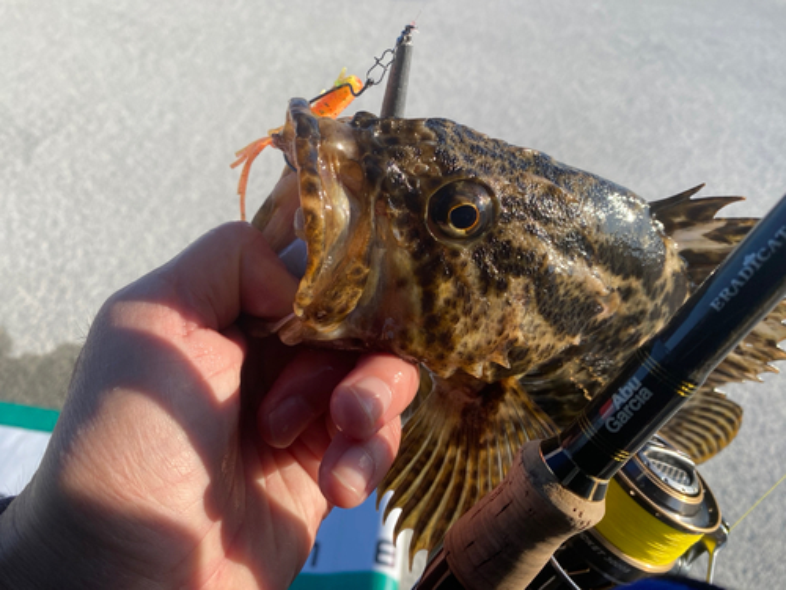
### Estimate the camera's range to the fishing lure located at (318, 107).
184 mm

### Width of the fishing lure located at (318, 107) please.
14 mm

